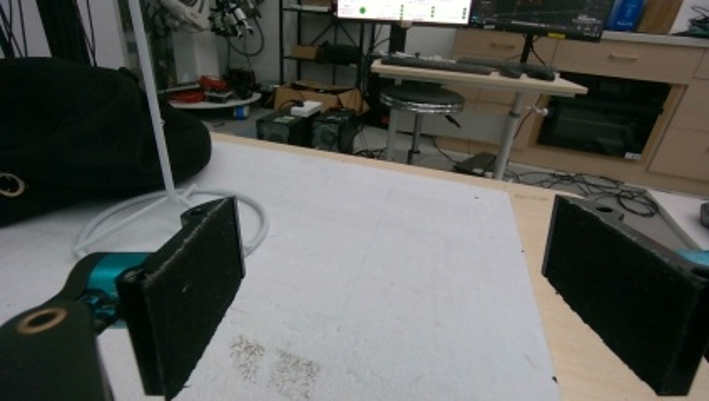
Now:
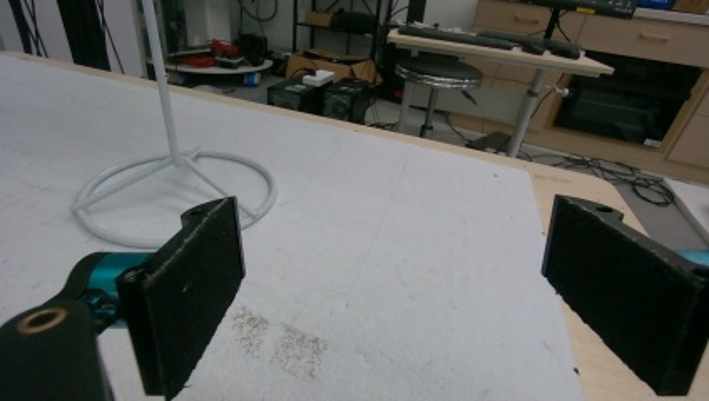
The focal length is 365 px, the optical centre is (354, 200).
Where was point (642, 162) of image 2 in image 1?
[625, 175]
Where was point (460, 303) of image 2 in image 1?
[445, 321]
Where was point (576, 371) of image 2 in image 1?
[554, 380]
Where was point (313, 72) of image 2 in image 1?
[301, 103]
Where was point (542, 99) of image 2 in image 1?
[523, 119]
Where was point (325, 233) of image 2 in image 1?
[315, 261]
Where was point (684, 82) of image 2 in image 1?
[656, 97]
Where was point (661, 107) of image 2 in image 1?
[637, 122]
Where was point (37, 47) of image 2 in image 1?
hidden
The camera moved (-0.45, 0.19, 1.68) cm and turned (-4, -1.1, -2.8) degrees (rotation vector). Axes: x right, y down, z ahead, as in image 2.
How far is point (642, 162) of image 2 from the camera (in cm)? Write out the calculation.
Match in image 1: (625, 175)
Lens distortion: small
With the camera's turn undone = (625, 175) rotated by (4, 1.1, 2.8) degrees = (639, 162)
Shift in x = 639 - 642 = -3 px, too small to triangulate
Estimated depth ~ 218.1 cm
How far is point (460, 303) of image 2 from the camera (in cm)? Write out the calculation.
Match in image 1: (445, 321)
Lens distortion: small
With the camera's turn undone = (445, 321) rotated by (4, 1.1, 2.8) degrees = (445, 298)
Shift in x = 445 - 460 = -15 px
Pixels from centre = 445 - 354 = 91 px
Depth = (focal length * move right - pixels from centre * move ahead) / shift = (365 * (-0.45) - 91 * 1.68) / (-15) = (-164.25 - 152.88) / (-15) = -317.13 / (-15) = 21.1 cm
